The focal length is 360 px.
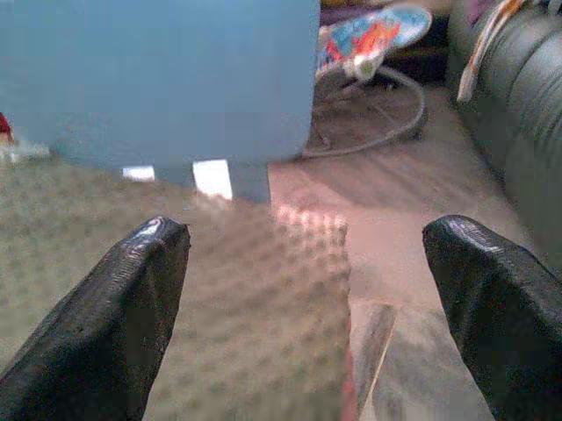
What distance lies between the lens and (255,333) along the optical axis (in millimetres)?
290

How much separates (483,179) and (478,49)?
0.363 m

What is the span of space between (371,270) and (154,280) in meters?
0.829

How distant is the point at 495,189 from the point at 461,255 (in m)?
1.095

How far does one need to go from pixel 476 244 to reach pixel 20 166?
478mm

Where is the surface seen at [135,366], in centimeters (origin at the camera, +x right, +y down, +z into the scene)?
(-2.9, 3.1, 7.0)

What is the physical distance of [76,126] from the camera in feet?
1.323

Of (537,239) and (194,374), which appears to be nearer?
(194,374)

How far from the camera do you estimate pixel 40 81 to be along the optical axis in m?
0.384

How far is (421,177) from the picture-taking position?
1108 millimetres

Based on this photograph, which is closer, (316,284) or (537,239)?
(316,284)

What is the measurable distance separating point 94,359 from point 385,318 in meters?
0.773

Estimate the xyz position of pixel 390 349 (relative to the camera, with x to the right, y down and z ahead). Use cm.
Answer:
(21.3, 28.2, 70.9)

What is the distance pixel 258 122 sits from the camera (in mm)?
387

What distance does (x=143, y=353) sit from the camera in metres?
0.073

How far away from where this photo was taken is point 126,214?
38.6cm

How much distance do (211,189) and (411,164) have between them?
0.909 metres

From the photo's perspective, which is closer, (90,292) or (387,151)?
(90,292)

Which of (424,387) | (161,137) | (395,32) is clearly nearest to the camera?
(161,137)

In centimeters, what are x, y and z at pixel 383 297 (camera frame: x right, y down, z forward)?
(22.4, 20.2, 80.0)

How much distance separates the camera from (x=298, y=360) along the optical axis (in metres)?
0.272

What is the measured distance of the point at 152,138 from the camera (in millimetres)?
404

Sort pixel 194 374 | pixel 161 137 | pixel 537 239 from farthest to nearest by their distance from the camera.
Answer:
1. pixel 537 239
2. pixel 161 137
3. pixel 194 374
